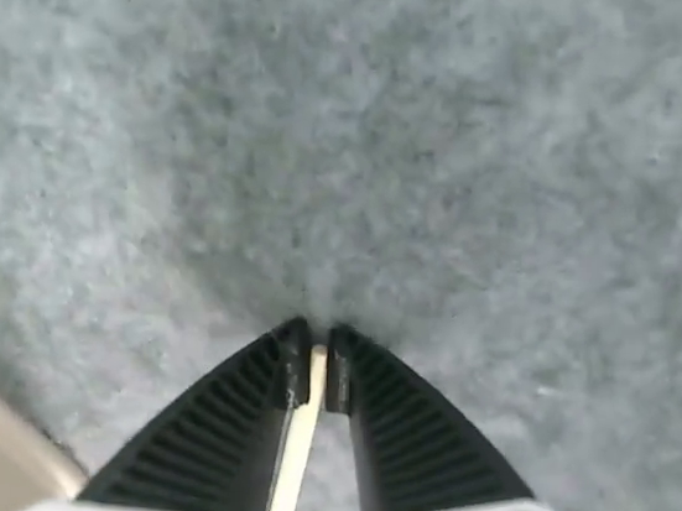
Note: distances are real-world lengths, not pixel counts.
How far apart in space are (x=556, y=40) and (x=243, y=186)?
63 millimetres

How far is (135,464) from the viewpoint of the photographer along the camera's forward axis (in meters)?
0.086

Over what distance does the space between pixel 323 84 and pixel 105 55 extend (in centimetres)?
4.1

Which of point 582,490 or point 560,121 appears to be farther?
point 582,490

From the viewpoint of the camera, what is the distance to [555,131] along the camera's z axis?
100 mm

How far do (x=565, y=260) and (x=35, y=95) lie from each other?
10.7cm

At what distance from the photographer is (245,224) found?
0.370ft

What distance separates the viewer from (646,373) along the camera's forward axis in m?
0.114

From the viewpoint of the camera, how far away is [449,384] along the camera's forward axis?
12.0cm

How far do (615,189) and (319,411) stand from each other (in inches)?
3.02

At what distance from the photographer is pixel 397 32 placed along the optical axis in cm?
9.7

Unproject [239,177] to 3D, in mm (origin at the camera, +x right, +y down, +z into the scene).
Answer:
(-20, -15, 110)

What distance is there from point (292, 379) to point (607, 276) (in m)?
0.065

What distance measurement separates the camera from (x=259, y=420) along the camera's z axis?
0.323 feet

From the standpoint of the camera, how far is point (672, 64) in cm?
9.3

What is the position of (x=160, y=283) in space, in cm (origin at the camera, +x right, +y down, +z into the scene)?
(-3.8, 0.6, 12.0)

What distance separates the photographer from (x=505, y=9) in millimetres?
94

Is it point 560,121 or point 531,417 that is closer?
point 560,121

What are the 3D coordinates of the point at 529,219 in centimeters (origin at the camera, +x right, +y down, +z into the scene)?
(3.6, -0.7, 10.6)

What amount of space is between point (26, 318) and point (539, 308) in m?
0.112
